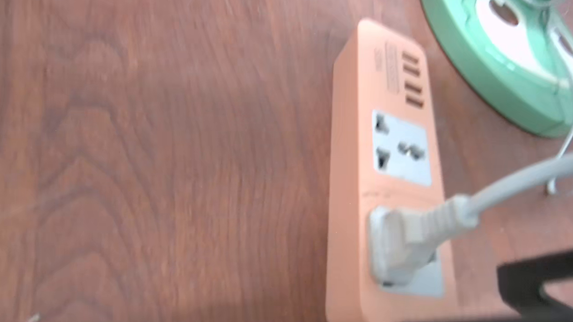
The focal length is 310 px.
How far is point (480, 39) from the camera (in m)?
0.24
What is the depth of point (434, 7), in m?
0.25
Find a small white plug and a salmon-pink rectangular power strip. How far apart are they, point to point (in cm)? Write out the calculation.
Small white plug: pixel (406, 234), depth ≈ 10.4 cm
Salmon-pink rectangular power strip: pixel (385, 169), depth ≈ 13.3 cm
Offset across the image ≈ 2.2 cm
Depth offset = 13.3 - 10.4 = 2.9 cm
Distance = sqrt(offset across the image^2 + depth offset^2) = sqrt(2.2^2 + 2.9^2) = 3.6 cm
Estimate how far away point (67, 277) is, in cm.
10.1
